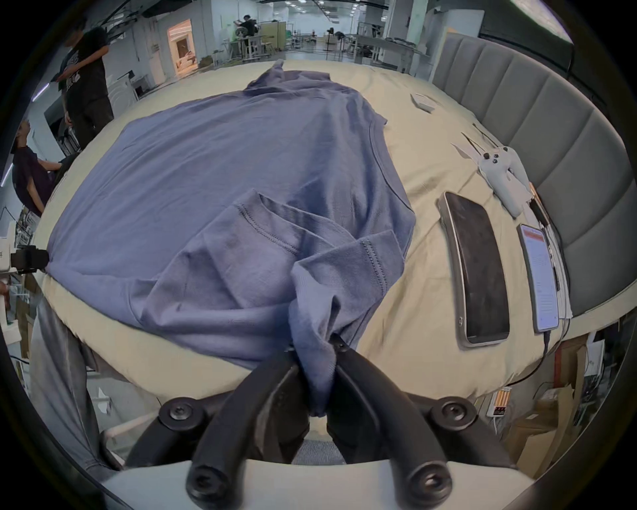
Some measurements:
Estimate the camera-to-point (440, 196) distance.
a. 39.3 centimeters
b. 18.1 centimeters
b.
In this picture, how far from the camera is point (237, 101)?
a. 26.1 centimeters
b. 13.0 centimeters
a.
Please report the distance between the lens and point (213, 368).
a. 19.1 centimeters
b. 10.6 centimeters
b.
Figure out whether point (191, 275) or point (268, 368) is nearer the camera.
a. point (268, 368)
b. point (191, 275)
a.
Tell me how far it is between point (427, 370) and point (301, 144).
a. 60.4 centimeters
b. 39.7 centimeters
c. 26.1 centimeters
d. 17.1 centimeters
c.
